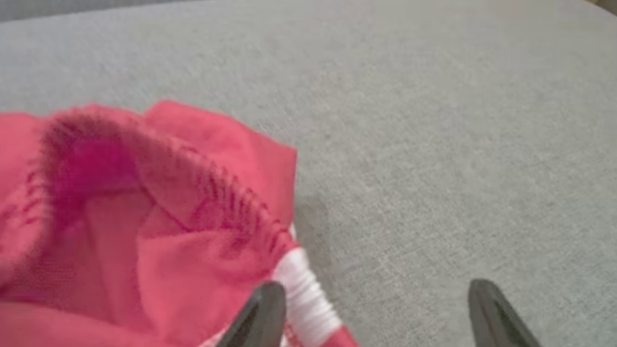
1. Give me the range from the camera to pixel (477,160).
Approximately 8.5 inches
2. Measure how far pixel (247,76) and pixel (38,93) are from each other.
Approximately 3.4 inches
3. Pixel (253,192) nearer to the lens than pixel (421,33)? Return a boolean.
True
